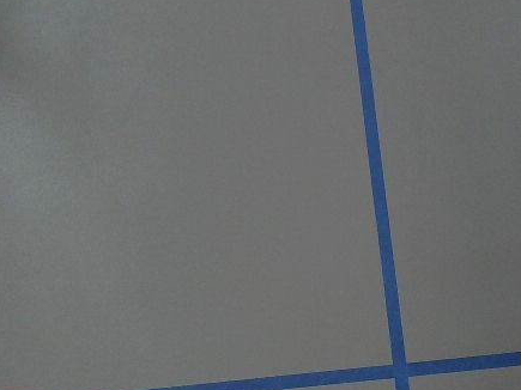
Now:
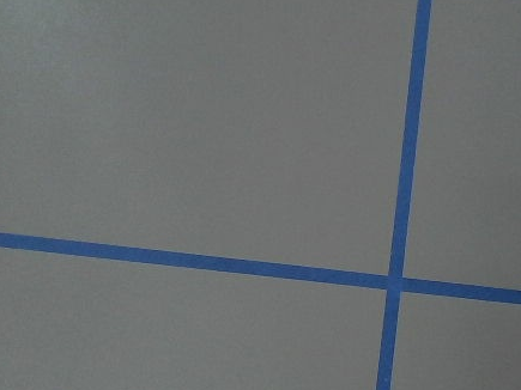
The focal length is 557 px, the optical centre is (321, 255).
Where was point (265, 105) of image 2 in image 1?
[246, 233]
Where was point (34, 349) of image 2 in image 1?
out of view
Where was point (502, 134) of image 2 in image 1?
[467, 210]
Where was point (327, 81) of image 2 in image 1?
[297, 200]
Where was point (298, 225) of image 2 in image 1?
[299, 335]
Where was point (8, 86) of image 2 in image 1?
[18, 267]
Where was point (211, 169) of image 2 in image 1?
[209, 301]
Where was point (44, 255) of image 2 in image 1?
out of view
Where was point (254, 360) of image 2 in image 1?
out of view
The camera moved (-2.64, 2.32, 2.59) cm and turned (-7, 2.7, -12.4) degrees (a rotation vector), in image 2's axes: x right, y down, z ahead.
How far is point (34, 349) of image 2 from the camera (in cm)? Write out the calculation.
Match in image 1: out of view, so can't triangulate
Depth by eye ≈ 38.2 cm
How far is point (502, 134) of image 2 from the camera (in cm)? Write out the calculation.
Match in image 1: (467, 210)
Lens distortion: small
Corrected for the turn = (467, 210) rotated by (7, -2.7, 12.4) degrees = (455, 172)
Parallax in x = 455 - 502 = -47 px
Pixels from centre = 455 - 321 = 134 px
Depth = (focal length × move right - pixels from centre × move ahead) / parallax = (557 × (-2.64) - 134 × 2.59) / (-47) = (-1470.48 - 347.06) / (-47) = -1817.54 / (-47) = 38.7 cm
